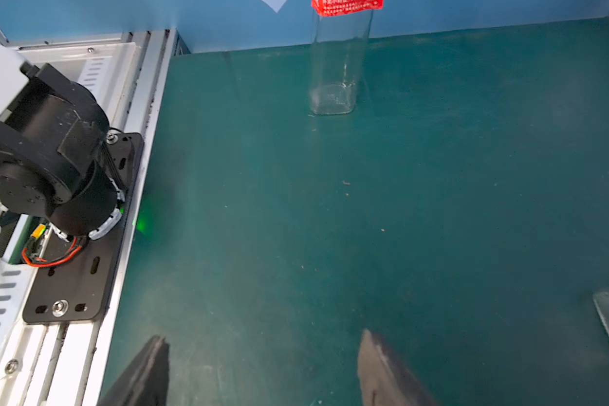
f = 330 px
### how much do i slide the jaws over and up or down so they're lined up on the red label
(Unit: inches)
right by 3.1 inches / up by 3.3 inches

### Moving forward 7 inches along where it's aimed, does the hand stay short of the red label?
yes

